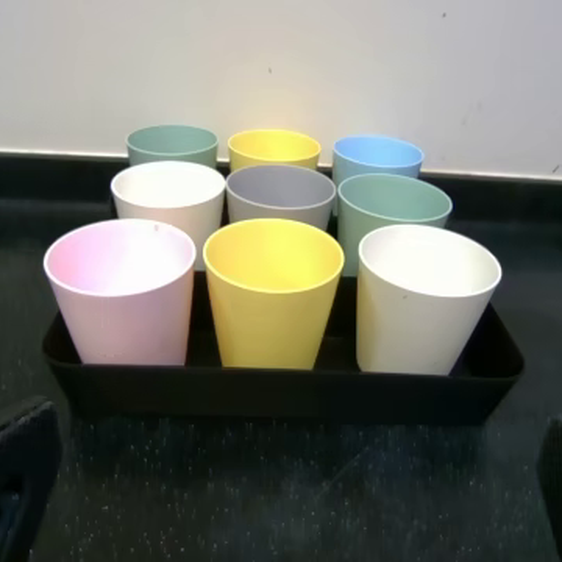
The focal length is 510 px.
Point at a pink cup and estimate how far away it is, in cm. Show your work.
Position in the image: (119, 264)
Edges: (116, 362), (121, 220)
Apparent span = sqrt((121 - 116)^2 + (362 - 220)^2) = 142 px
Physical span: about 8.2 cm
Distance from the camera = focal length * physical span / apparent span = 510 * 8.2 / 142 = 29.5 cm
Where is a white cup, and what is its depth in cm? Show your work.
Position in the image: (431, 273)
Edges: (425, 374), (431, 227)
Apparent span = sqrt((431 - 425)^2 + (374 - 227)^2) = 147 px
Physical span: about 9.3 cm
Distance from the camera = focal length * physical span / apparent span = 510 * 9.3 / 147 = 32.3 cm
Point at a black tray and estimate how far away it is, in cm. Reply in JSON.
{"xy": [334, 392], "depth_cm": 28.1}
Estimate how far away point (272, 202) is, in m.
0.402
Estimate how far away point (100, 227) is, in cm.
28.6
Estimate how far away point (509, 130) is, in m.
0.524
